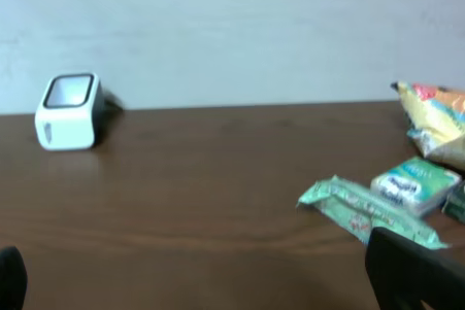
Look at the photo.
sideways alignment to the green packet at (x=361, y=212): Right by 15.7cm.
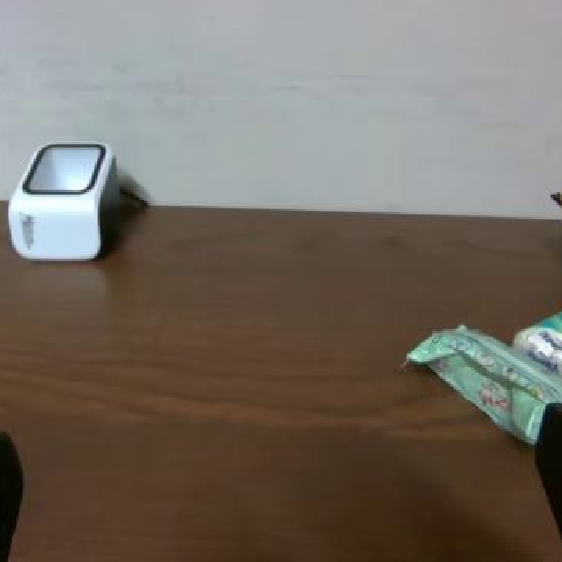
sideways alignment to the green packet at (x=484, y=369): Right by 13.4cm.
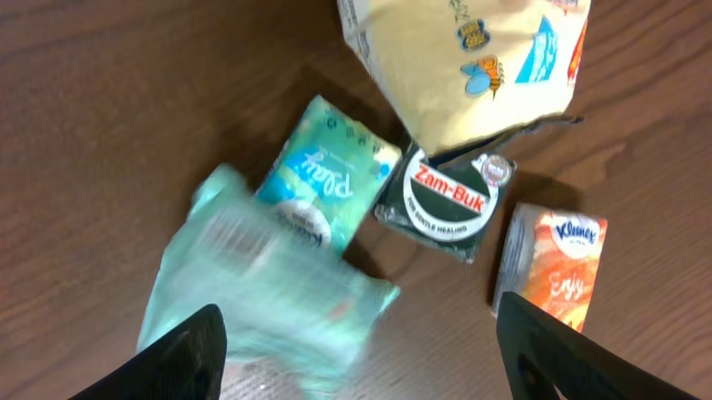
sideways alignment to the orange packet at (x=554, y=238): Right by 11.4cm.
